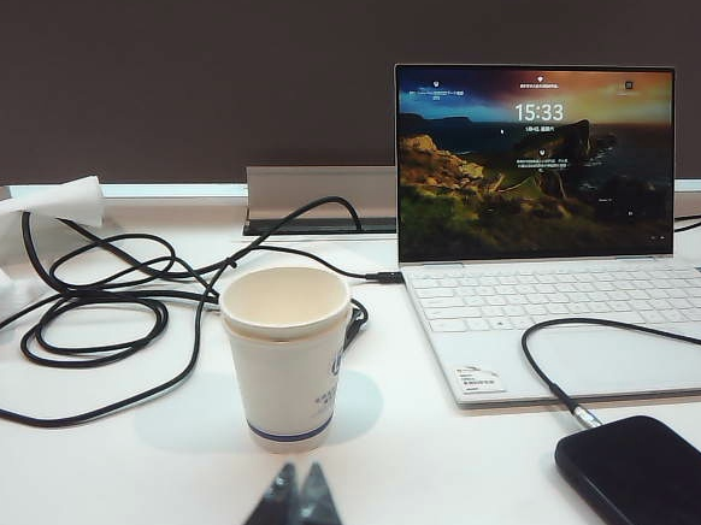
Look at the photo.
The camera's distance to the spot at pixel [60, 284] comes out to 480mm.
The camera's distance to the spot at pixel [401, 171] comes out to 543mm.
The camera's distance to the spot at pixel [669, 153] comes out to 570mm.
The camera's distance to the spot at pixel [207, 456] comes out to 323mm.
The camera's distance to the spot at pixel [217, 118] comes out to 685mm.
